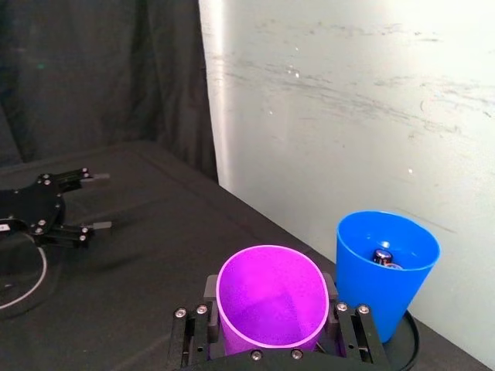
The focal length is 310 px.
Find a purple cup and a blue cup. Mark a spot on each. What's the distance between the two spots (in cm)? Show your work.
Purple cup: at (272, 294), depth ≈ 17.2 cm
Blue cup: at (384, 287), depth ≈ 18.0 cm
Gap in the image plane ≈ 6.7 cm
Depth gap = 18.0 - 17.2 = 0.8 cm
Straight-line distance = sqrt(gap in the image plane^2 + depth gap^2) = sqrt(6.7^2 + 0.8^2) = 6.7 cm
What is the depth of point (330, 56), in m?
0.661
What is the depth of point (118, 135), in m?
0.844
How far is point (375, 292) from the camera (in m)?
0.185
